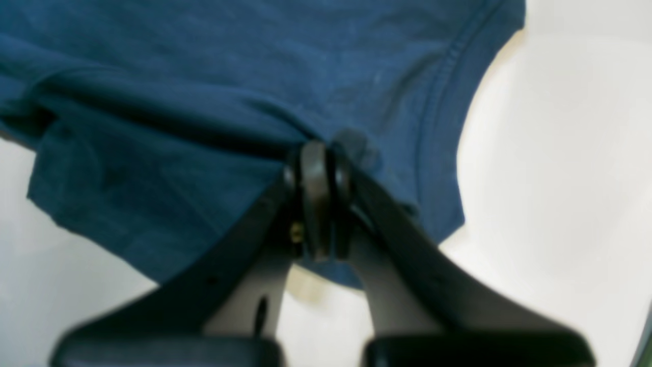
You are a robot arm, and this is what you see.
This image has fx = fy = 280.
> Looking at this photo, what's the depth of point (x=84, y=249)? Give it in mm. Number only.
172
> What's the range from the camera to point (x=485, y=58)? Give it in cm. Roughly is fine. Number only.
17
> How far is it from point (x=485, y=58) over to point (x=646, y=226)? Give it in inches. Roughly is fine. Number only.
6
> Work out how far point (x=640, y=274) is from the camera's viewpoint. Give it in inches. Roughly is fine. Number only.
7
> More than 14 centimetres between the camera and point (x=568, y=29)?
Yes
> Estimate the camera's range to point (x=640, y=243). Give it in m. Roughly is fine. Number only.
0.17
